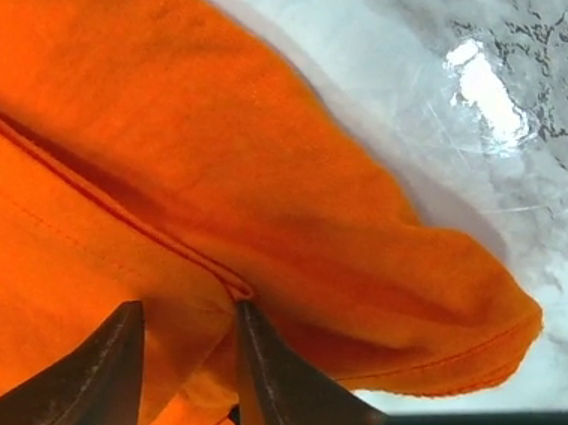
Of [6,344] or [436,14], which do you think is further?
[6,344]

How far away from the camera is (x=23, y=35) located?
0.428 ft

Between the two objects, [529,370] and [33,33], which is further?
[529,370]

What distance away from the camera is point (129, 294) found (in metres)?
0.15

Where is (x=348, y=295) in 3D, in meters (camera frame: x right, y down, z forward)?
(0.015, 0.020, 0.146)

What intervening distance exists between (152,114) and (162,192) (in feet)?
0.06

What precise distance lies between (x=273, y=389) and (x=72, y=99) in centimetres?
8.6

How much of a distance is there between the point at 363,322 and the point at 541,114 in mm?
62

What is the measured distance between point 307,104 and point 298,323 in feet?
0.18

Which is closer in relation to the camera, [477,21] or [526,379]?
[477,21]

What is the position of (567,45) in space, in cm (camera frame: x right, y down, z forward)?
(5.8, -3.4, 13.0)

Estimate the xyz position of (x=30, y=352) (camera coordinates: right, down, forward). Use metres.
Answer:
(-0.074, 0.041, 0.163)

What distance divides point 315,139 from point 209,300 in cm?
4.8

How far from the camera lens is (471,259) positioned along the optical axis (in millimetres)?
143

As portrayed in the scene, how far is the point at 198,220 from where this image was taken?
0.15 metres

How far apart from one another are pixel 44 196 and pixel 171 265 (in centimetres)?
3.7

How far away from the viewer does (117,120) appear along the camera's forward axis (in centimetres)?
13.7

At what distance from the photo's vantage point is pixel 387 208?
142 millimetres

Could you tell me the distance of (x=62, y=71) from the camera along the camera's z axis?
0.437ft

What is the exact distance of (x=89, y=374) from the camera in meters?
0.09

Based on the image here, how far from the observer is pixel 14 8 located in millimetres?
128
